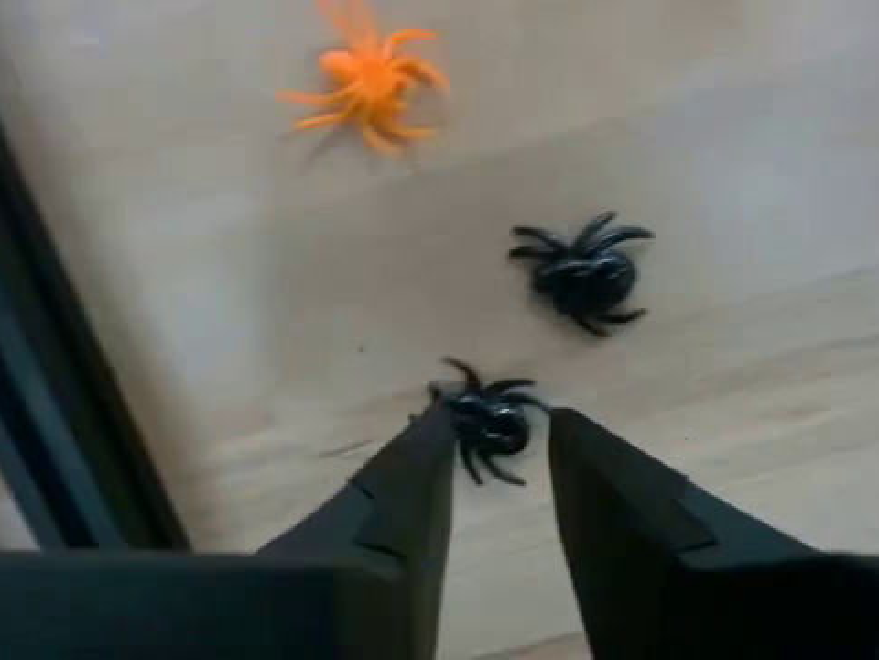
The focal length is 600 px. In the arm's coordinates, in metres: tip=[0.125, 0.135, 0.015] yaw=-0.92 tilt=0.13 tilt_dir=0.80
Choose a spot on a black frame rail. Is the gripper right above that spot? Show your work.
Black frame rail: pixel (13, 349)
Spot straight below the gripper: (502, 397)
Gap right in the image: about -0.099 m
Gap up in the image: about 0.015 m
Image right, in the arm's axes = (cos(yaw), sin(yaw)) = (cos(-0.92), sin(-0.92)) = (0.606, -0.796)
Image up, in the arm's axes = (-sin(yaw), cos(yaw)) = (0.796, 0.606)
Move = gap right * image right + gap up * image up = -0.099 * (0.606, -0.796) + 0.015 * (0.796, 0.606) = (-0.048, 0.088) m
Target = tip + move = (0.125, 0.135) + (-0.048, 0.088) = (0.077, 0.223) m
Length of the move = sqrt((-0.048)^2 + 0.088^2) = 0.100 m
Lined up (within 0.02 m)? 0.100 >= 0.02, so no
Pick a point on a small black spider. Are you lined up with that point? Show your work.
Small black spider: pixel (489, 420)
Spot straight below the gripper: (502, 397)
Gap right in the image: about -0.003 m
Gap up in the image: about -0.005 m
Image right, in the arm's axes = (cos(yaw), sin(yaw)) = (cos(-0.92), sin(-0.92)) = (0.606, -0.796)
Image up, in the arm's axes = (-sin(yaw), cos(yaw)) = (0.796, 0.606)
Move = gap right * image right + gap up * image up = -0.003 * (0.606, -0.796) + (-0.005) * (0.796, 0.606) = (-0.006, -0.001) m
Target = tip + move = (0.125, 0.135) + (-0.006, -0.001) = (0.119, 0.134) m
Length of the move = sqrt((-0.006)^2 + (-0.001)^2) = 0.006 m
Lined up (within 0.02 m)? 0.006 < 0.02, so yes
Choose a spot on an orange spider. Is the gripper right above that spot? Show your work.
Orange spider: pixel (367, 83)
Spot straight below the gripper: (502, 397)
Gap right in the image: about -0.027 m
Gap up in the image: about 0.066 m
Image right, in the arm's axes = (cos(yaw), sin(yaw)) = (cos(-0.92), sin(-0.92)) = (0.606, -0.796)
Image up, in the arm's axes = (-sin(yaw), cos(yaw)) = (0.796, 0.606)
Move = gap right * image right + gap up * image up = -0.027 * (0.606, -0.796) + 0.066 * (0.796, 0.606) = (0.036, 0.061) m
Target = tip + move = (0.125, 0.135) + (0.036, 0.061) = (0.161, 0.196) m
Length of the move = sqrt(0.036^2 + 0.061^2) = 0.071 m
Lined up (within 0.02 m)? 0.071 >= 0.02, so no
